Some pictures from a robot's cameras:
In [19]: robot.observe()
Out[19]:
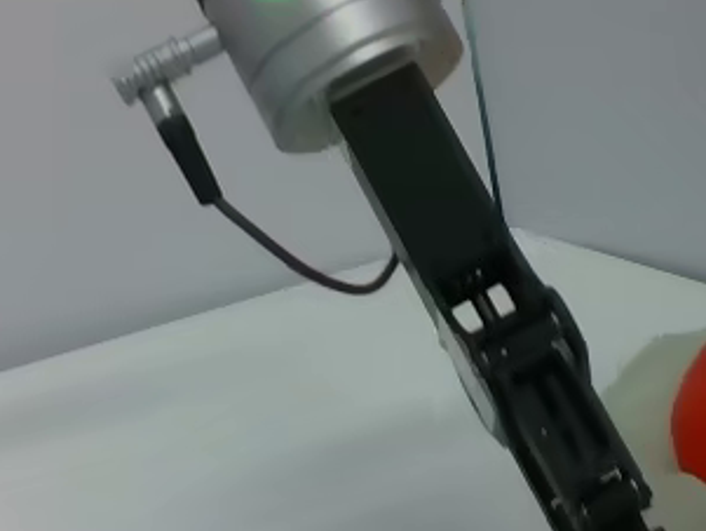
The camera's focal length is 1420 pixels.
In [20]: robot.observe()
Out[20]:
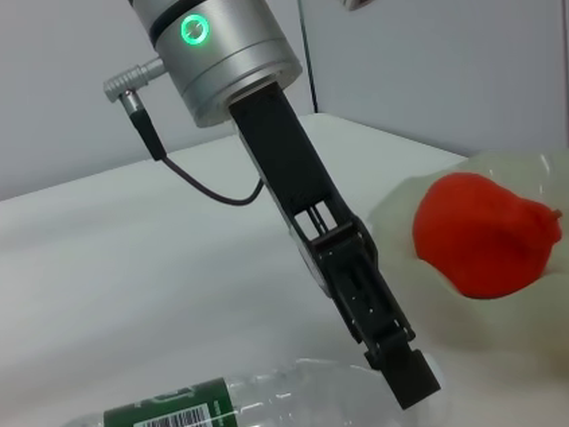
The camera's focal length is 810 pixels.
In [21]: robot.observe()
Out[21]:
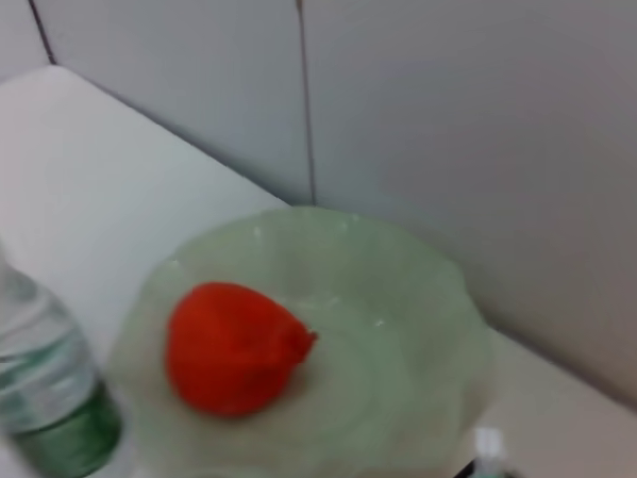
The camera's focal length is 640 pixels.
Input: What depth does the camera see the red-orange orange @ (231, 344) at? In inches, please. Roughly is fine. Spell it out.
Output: fourteen inches
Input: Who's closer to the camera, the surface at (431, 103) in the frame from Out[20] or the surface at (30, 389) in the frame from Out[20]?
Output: the surface at (30, 389) in the frame from Out[20]
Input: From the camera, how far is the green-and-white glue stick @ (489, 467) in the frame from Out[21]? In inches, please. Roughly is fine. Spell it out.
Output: ten inches
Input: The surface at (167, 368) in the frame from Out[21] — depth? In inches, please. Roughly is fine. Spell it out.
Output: fifteen inches
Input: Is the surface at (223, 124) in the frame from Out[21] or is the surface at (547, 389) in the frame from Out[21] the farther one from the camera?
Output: the surface at (223, 124) in the frame from Out[21]
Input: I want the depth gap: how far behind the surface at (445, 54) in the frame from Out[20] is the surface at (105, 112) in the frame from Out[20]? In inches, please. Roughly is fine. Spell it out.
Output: six inches
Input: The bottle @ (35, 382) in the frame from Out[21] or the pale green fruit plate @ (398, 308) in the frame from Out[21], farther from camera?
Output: the pale green fruit plate
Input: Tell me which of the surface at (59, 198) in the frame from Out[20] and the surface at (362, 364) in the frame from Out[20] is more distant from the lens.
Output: the surface at (59, 198) in the frame from Out[20]
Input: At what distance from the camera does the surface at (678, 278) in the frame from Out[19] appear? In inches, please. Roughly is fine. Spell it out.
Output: thirty-two inches
